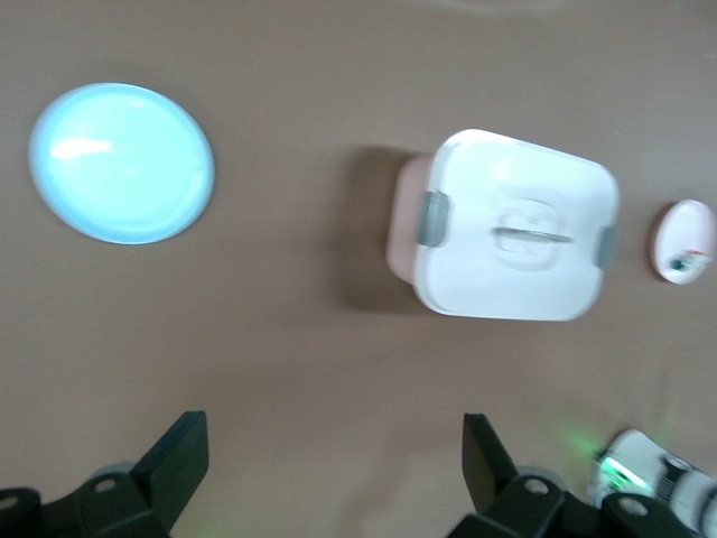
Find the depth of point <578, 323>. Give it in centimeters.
It's roughly 89.3 centimeters from the lens.
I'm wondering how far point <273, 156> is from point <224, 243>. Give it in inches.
About 5.4 inches apart.
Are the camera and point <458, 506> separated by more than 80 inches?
nope
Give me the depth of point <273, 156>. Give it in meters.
It's 0.592 meters away.
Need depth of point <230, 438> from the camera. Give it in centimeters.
Estimated at 64.1 centimeters.
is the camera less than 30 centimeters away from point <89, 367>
nope
